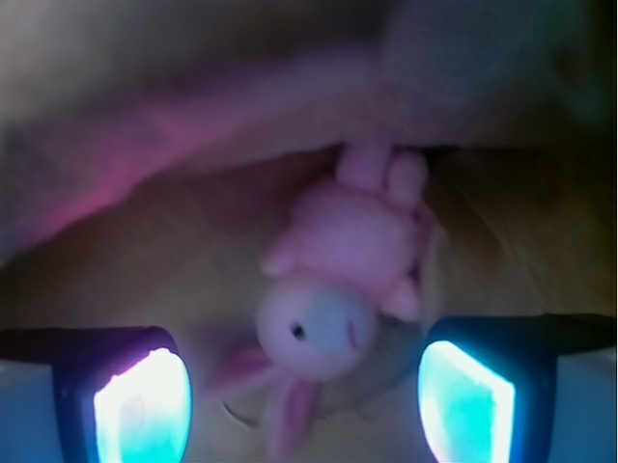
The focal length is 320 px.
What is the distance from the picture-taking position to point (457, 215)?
0.345 feet

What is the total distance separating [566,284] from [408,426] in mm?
73

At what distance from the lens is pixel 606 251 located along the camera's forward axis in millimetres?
100

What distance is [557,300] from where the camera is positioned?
10.4cm

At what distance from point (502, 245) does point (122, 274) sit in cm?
12.8

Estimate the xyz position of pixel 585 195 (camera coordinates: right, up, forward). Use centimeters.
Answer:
(9.9, 1.4, 10.0)

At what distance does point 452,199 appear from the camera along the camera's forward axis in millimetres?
105

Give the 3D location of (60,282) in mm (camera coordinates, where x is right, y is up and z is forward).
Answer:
(-79, -16, 104)

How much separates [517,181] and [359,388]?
85 millimetres

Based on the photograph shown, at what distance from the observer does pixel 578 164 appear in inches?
3.89

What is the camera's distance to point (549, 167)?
10.1 centimetres

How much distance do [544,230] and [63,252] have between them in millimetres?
163

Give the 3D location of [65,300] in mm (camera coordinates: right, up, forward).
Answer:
(-77, -22, 104)

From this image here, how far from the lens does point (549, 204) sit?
10.2 cm

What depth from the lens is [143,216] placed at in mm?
105

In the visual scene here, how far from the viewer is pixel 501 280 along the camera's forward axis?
0.343 ft

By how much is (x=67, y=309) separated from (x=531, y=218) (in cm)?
16.0
